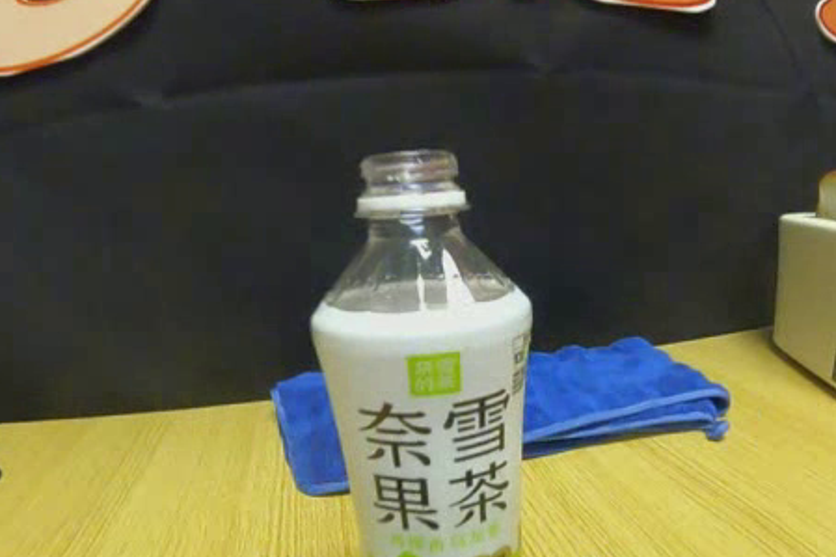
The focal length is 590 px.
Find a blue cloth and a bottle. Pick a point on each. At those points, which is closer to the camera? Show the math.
Blue cloth: pixel (607, 393), depth ≈ 46.5 cm
Bottle: pixel (425, 313), depth ≈ 14.2 cm
Depths: 14.2 < 46.5
Closer: bottle
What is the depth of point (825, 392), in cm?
47.0
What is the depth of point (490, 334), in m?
0.145
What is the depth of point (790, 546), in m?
0.280
